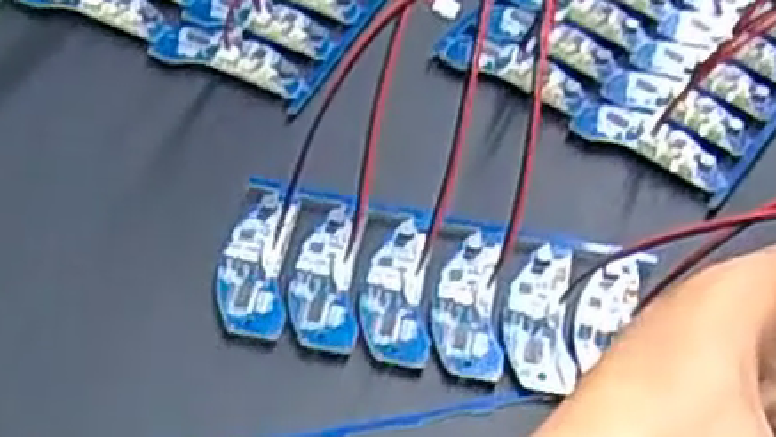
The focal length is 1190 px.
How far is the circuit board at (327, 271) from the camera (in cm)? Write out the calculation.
Edges: (334, 203), (334, 358)
Physical span ≈ 5.7 cm
Span in pixels = 358 − 203 = 155 px
Distance from the camera = focal length × physical span / span in pixels = 1190 × 5.7 / 155 = 43.8 cm
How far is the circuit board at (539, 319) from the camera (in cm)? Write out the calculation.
Edges: (540, 243), (543, 397)
Physical span ≈ 5.7 cm
Span in pixels = √((543 − 540)² + (397 − 243)²) = 154 px
Distance from the camera = focal length × physical span / span in pixels = 1190 × 5.7 / 154 = 44.0 cm
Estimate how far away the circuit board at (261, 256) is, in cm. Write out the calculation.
Edges: (263, 185), (245, 343)
Physical span ≈ 5.9 cm
Span in pixels = √((263 − 245)² + (343 − 185)²) = 159 px
Distance from the camera = focal length × physical span / span in pixels = 1190 × 5.9 / 159 = 44.2 cm
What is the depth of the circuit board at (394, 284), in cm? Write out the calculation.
Edges: (403, 214), (406, 372)
Physical span ≈ 5.8 cm
Span in pixels = √((406 − 403)² + (372 − 214)²) = 158 px
Distance from the camera = focal length × physical span / span in pixels = 1190 × 5.8 / 158 = 43.7 cm
